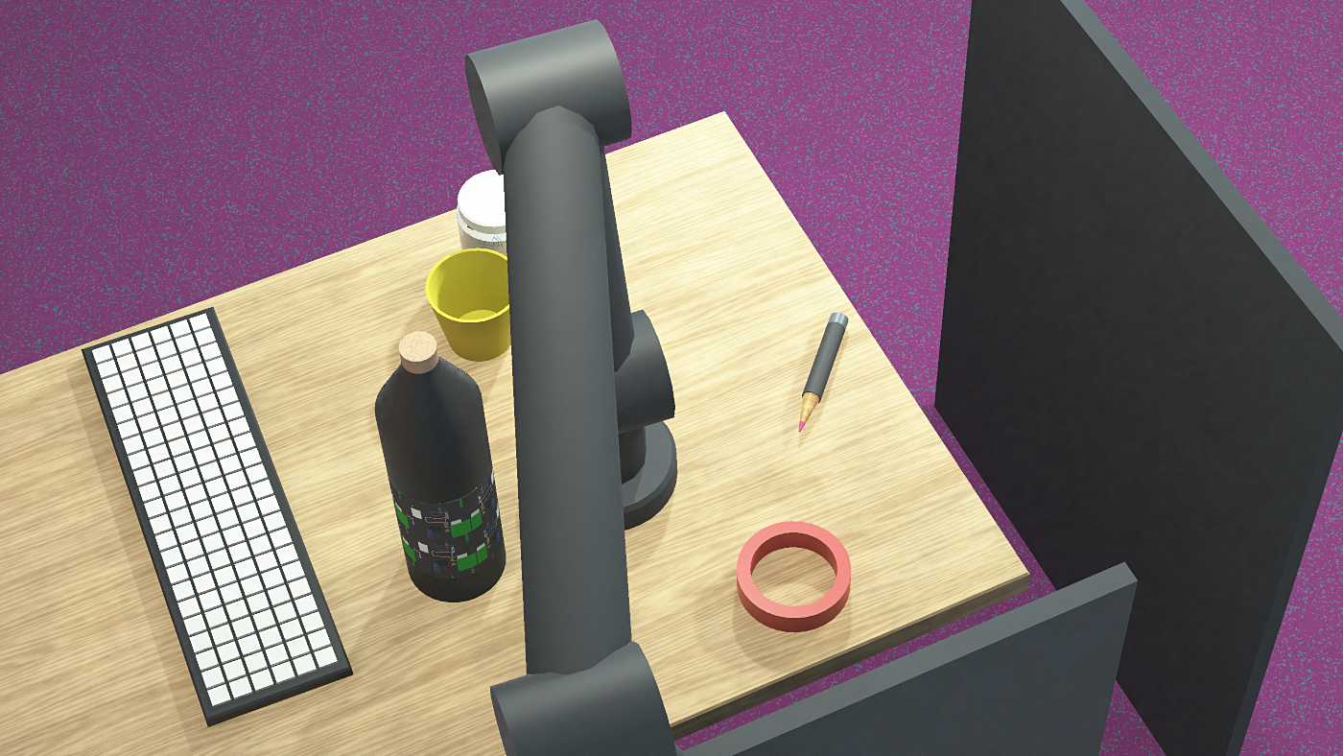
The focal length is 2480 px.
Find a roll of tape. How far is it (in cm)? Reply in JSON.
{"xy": [793, 539], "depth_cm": 218.8}
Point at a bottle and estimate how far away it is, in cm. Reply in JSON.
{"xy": [440, 474], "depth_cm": 201.8}
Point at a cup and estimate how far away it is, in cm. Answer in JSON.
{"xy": [472, 302], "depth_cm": 235.8}
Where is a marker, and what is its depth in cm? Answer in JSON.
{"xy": [822, 365], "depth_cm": 229.6}
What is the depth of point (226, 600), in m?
2.162
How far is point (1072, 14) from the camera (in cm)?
237.0
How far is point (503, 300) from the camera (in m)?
2.346
